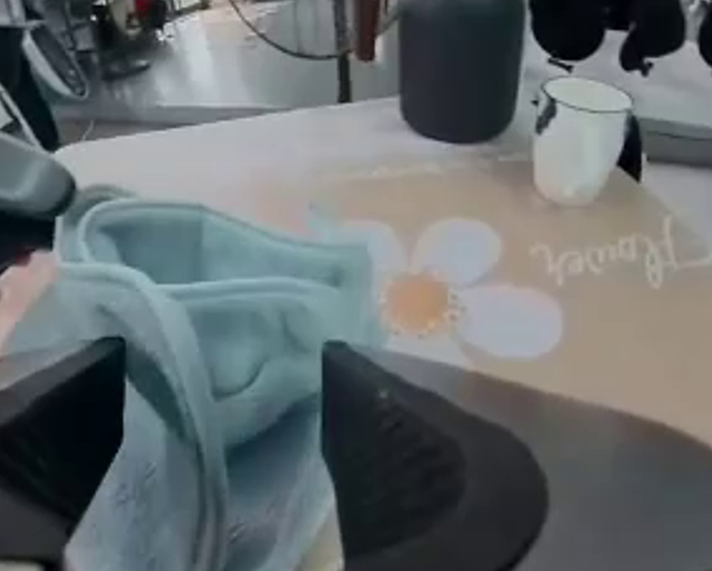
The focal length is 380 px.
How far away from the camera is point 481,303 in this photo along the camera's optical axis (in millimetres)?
274

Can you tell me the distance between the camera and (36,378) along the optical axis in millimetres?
61

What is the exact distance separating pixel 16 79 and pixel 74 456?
78.52 inches

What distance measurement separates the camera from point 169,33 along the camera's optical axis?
3026mm

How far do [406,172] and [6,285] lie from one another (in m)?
0.40

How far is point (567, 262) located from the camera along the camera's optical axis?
29.7cm

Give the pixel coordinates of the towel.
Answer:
(197, 275)

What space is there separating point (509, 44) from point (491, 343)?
28.5cm

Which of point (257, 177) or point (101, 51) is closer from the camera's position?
point (257, 177)

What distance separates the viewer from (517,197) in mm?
350

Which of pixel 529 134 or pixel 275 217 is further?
pixel 529 134

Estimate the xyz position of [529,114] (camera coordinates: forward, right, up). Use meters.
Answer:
(0.455, 0.230, 0.196)

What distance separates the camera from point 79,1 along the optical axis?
6.246 ft

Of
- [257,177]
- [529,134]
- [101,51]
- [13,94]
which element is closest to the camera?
[257,177]

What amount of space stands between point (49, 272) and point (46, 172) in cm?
20.6

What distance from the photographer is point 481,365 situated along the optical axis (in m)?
0.24

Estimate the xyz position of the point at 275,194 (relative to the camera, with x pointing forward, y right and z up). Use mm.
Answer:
(355, -75, 85)

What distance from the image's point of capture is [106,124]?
1.74 meters
